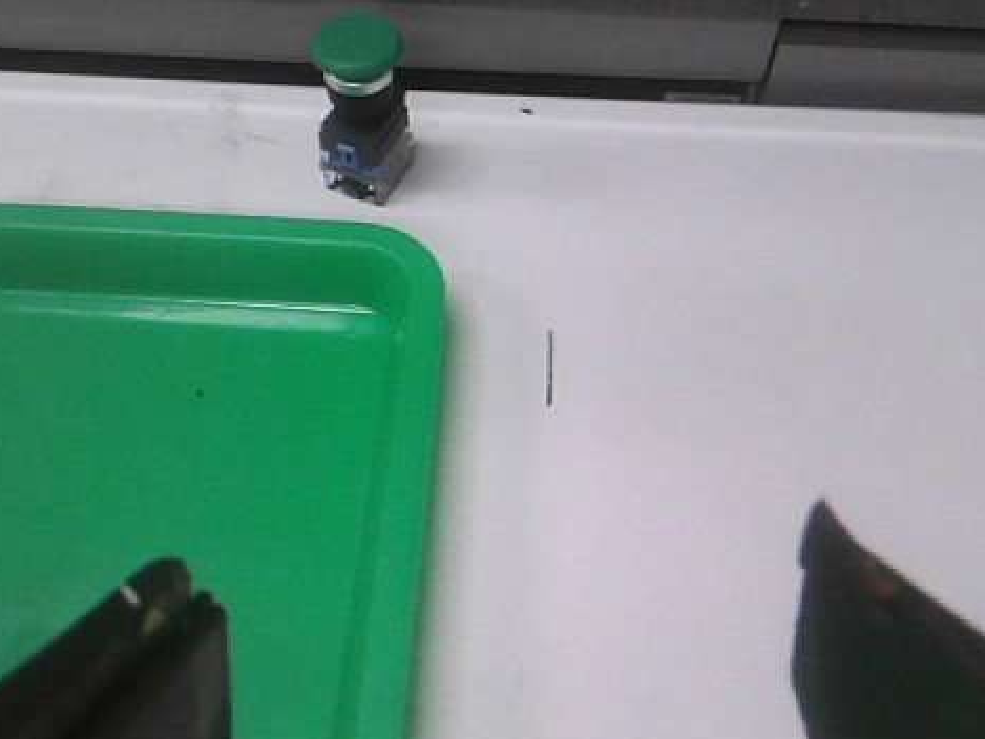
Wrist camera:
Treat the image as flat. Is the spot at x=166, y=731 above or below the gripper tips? below
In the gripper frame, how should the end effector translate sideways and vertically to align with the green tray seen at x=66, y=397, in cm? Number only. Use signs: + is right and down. -16.5, 8.9
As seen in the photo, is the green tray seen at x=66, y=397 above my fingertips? yes
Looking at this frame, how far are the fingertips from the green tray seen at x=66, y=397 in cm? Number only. 32.6
